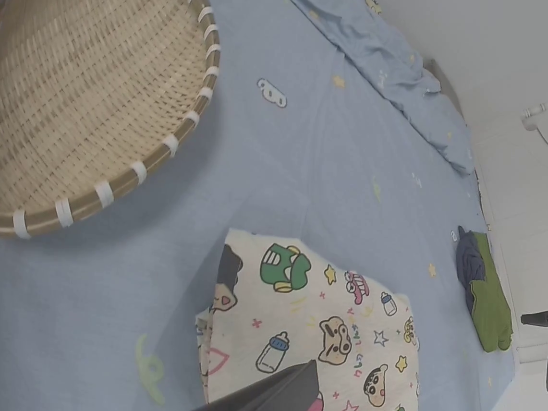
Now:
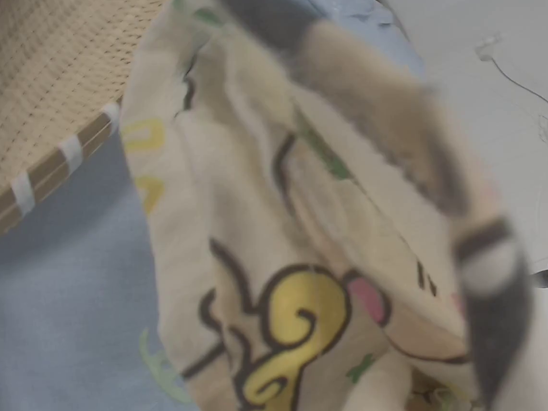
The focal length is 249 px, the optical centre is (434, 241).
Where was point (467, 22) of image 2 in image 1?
[515, 92]
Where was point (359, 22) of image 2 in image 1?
[404, 91]
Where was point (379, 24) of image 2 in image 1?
[425, 93]
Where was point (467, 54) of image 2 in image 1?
[513, 123]
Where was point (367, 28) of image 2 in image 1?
[412, 97]
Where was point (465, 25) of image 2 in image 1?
[513, 95]
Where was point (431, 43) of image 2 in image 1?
[480, 112]
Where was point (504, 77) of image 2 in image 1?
out of view
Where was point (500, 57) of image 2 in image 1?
[545, 127]
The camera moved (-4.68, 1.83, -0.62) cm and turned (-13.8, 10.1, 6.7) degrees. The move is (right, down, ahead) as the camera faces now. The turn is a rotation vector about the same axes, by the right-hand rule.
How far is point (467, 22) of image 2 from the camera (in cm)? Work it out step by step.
In image 1: (515, 92)
Lens distortion: too large to triangulate
Depth ≈ 126.5 cm
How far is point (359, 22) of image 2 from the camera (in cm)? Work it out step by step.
In image 1: (404, 91)
Lens distortion: too large to triangulate
Depth ≈ 50.8 cm
